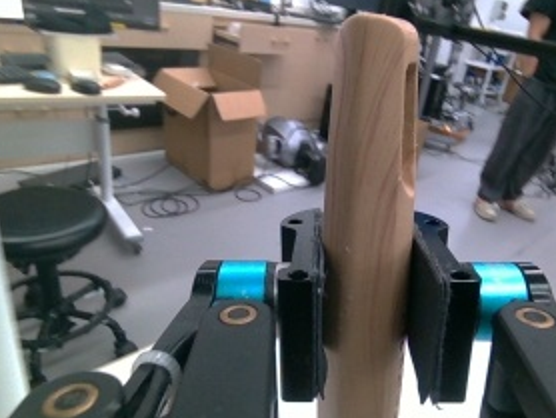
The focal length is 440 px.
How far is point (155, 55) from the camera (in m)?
2.43
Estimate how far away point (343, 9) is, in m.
3.39
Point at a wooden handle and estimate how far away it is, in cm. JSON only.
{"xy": [369, 195], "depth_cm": 8.2}
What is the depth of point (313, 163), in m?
2.47
